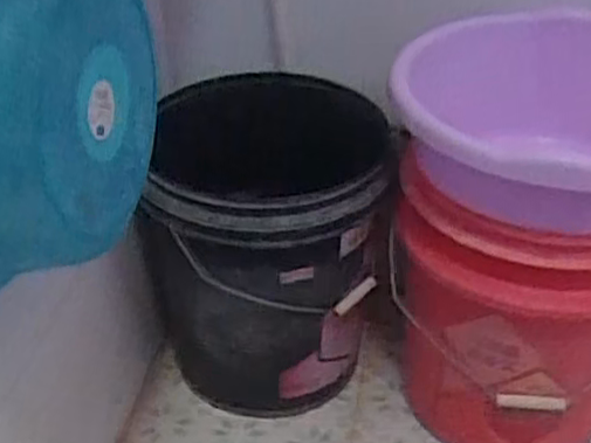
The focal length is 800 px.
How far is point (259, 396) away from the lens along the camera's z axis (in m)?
1.09

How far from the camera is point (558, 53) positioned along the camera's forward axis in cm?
104.6

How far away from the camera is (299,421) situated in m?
1.11

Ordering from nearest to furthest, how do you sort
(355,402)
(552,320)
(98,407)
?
(552,320), (98,407), (355,402)

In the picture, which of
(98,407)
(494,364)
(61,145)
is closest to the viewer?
(61,145)

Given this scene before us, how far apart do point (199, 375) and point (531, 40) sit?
2.005 feet

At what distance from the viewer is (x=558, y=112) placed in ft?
3.67

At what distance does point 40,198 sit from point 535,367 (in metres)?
0.61

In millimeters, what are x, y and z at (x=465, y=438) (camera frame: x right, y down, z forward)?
(218, 281, 1038)

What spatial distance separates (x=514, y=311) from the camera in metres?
0.85

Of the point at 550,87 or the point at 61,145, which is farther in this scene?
the point at 550,87

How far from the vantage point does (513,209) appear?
0.79m

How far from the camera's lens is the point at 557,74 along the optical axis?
3.519 ft

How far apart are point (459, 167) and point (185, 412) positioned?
1.878 ft

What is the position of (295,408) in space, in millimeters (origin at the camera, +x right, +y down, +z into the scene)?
(-1, 258, 1100)

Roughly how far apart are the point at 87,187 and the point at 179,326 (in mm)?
505

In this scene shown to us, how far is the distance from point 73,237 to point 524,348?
1.810ft

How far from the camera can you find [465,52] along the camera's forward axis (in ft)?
3.09

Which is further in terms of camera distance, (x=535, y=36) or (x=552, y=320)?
(x=535, y=36)

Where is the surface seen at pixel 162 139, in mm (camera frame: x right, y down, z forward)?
(-196, -120, 1164)

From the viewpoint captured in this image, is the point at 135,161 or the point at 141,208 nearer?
the point at 135,161

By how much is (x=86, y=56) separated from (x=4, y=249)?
13.8 centimetres

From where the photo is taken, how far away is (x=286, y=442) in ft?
3.55
